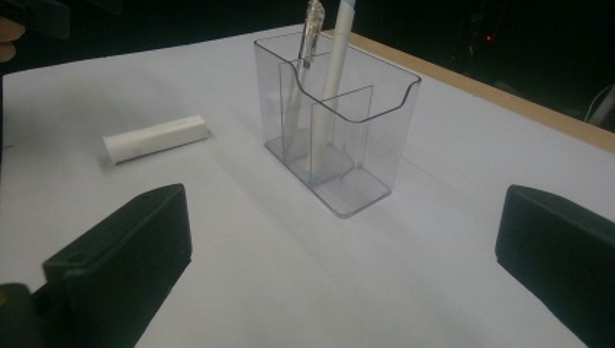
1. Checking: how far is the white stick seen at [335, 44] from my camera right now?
9.7 in
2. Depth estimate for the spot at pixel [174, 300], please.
7.5 in
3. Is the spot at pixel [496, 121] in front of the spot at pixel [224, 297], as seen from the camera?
No
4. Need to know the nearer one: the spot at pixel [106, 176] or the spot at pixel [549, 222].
The spot at pixel [549, 222]
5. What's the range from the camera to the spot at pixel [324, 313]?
7.4 in
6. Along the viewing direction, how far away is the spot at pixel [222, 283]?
7.9 in
